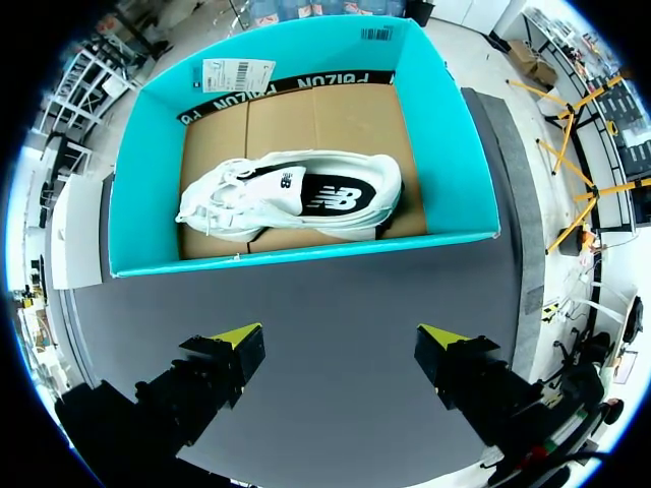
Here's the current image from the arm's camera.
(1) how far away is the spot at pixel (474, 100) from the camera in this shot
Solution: Approx. 28.6 cm
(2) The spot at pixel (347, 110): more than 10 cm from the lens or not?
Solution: Yes
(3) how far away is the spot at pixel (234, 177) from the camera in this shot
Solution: Approx. 19.9 cm
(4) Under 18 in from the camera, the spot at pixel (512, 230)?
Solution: Yes
